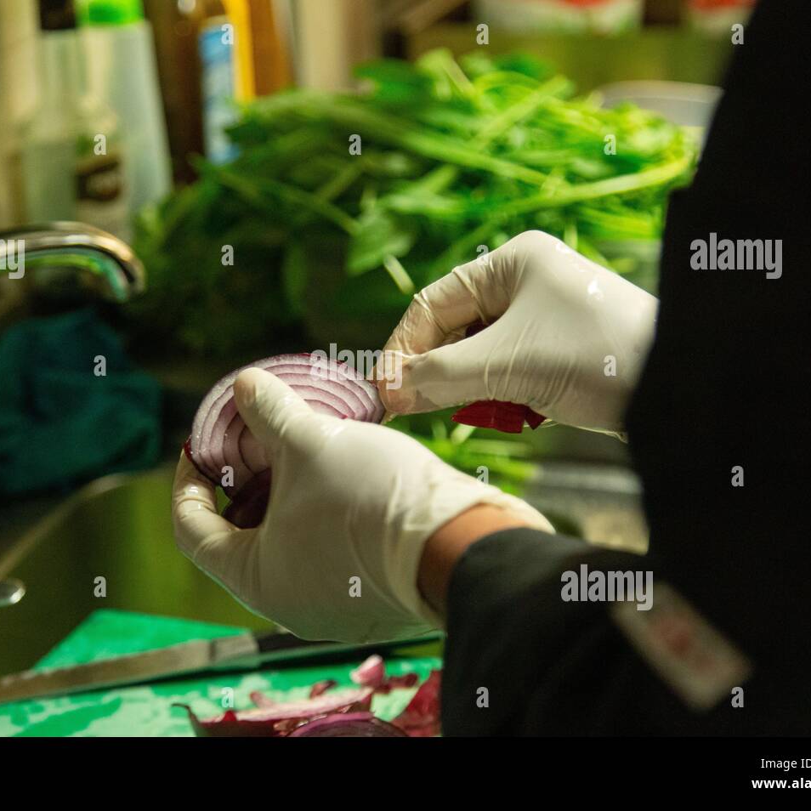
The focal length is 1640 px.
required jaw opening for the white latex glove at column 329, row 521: 3.3 inches
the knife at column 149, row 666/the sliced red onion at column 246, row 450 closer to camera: The sliced red onion
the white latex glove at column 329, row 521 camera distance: 24.9 inches
